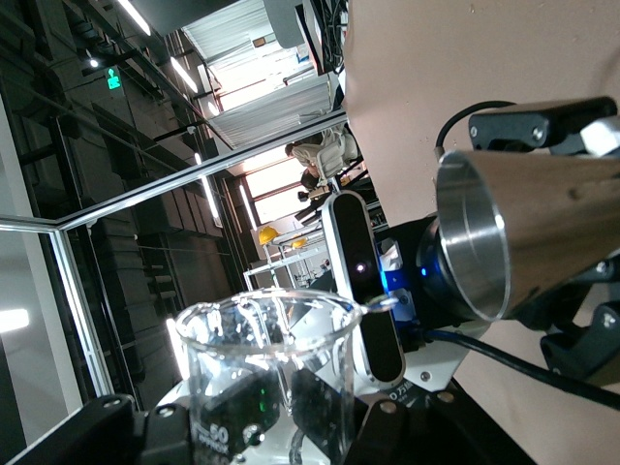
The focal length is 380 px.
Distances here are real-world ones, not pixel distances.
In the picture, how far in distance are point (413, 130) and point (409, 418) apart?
2.014 ft

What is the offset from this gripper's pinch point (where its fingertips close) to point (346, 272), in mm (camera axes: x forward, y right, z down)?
(29, 28, -40)

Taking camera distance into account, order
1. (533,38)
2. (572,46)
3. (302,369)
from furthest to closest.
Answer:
1. (533,38)
2. (572,46)
3. (302,369)

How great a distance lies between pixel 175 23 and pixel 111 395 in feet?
3.625

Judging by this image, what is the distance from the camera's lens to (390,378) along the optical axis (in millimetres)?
179

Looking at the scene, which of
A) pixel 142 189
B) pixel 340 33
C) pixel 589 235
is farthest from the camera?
pixel 142 189

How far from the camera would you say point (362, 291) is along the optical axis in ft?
0.630

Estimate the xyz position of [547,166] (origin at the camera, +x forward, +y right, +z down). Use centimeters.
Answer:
(16.9, 10.7, -3.1)

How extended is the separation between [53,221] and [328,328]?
4.963ft

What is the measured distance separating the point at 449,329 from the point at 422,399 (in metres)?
0.043

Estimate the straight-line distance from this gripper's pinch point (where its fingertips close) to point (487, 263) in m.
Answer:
0.110

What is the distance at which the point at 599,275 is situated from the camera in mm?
139

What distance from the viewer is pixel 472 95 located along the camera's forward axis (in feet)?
1.330

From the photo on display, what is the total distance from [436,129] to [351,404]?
1.678ft

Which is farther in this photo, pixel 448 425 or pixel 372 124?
pixel 372 124

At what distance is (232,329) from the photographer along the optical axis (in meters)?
0.121

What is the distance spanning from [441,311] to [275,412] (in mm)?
127

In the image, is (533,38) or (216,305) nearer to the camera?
(216,305)

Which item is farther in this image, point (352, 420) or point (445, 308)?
point (445, 308)

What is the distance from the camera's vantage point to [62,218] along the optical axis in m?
1.326

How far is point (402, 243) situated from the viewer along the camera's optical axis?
0.206 meters

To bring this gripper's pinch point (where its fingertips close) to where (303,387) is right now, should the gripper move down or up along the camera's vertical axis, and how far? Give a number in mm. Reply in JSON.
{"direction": "up", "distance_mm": 21}

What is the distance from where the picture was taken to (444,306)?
0.192 m

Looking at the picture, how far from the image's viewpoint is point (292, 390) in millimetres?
93

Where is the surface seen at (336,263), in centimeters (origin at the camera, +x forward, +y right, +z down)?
(19.6, 1.3, 1.6)

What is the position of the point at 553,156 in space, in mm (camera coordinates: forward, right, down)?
(176, 114, -37)

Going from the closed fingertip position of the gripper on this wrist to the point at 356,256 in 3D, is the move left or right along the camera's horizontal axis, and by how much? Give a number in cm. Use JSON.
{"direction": "right", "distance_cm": 3.4}
